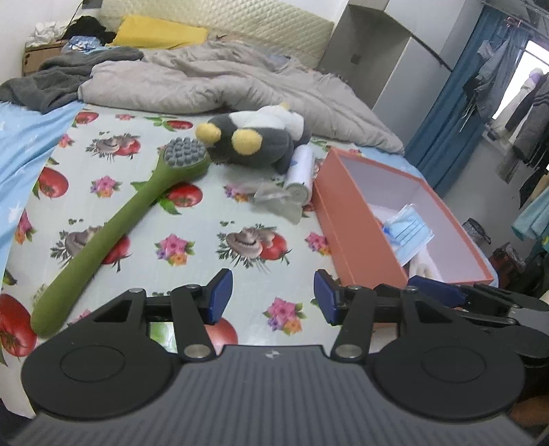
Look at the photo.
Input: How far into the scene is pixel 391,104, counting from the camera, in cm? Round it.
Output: 194 cm
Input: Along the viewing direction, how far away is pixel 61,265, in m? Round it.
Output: 0.25 m
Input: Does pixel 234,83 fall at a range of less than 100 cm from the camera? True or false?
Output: true
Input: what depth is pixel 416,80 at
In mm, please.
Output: 1783 mm
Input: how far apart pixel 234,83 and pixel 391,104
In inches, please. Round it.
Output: 72 in
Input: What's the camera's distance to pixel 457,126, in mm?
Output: 1772 mm
